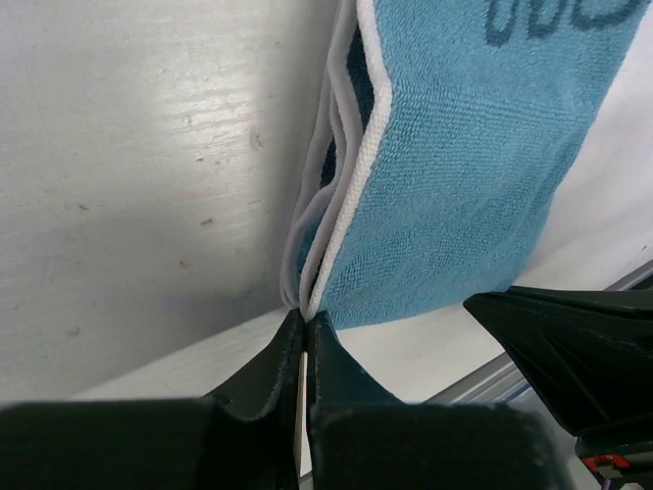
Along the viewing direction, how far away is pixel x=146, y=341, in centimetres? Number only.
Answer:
13.1
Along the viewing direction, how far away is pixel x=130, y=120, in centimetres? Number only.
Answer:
9.7
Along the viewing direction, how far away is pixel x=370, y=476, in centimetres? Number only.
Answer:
3.0
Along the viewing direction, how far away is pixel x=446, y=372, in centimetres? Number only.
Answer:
27.8
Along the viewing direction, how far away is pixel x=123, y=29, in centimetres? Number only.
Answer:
8.7
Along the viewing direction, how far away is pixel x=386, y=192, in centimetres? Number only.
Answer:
11.7
